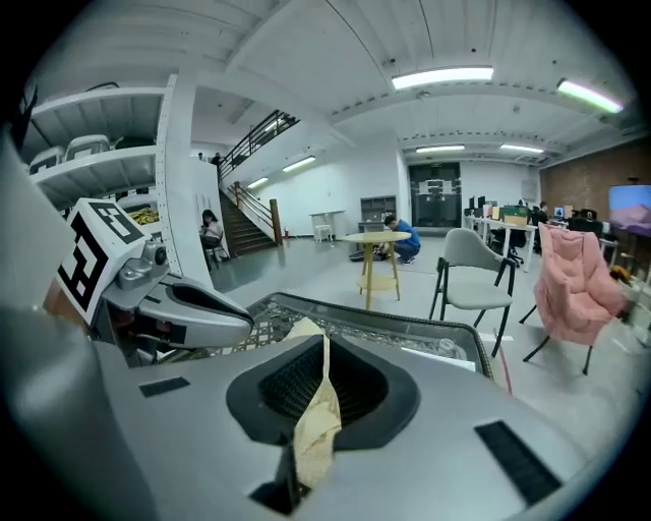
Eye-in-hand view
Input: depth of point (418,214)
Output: Depth: 4.786 m.
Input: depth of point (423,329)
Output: Depth: 0.304 m.
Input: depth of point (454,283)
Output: Depth: 0.865 m.
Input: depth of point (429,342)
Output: Depth: 0.268 m.
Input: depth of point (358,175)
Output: Depth: 3.542 m.
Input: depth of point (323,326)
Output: Depth: 0.380 m.
